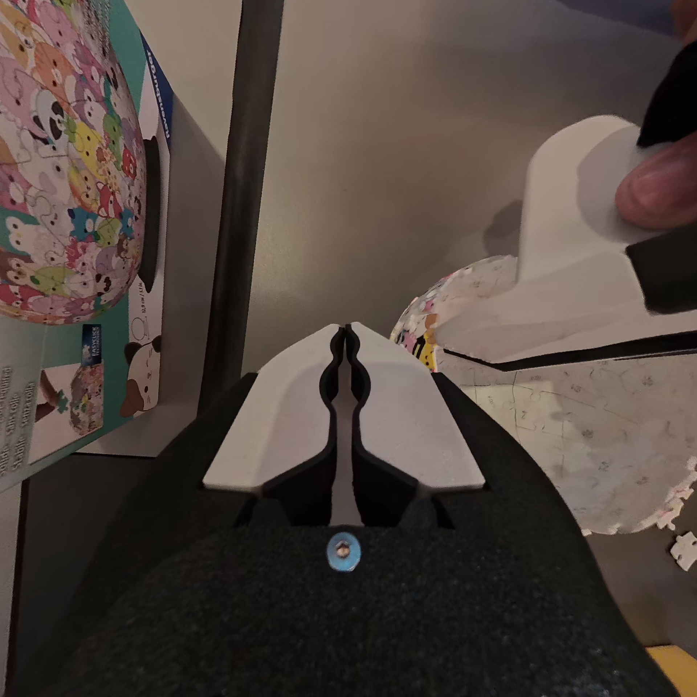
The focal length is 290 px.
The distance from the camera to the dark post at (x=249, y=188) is 18 cm.
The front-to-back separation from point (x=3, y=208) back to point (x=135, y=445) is 10 cm.
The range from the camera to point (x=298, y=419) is 8 cm.
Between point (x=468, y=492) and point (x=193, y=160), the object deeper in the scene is point (x=193, y=160).
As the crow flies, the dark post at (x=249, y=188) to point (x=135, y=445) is 18 cm.
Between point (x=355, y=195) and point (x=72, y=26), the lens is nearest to point (x=72, y=26).
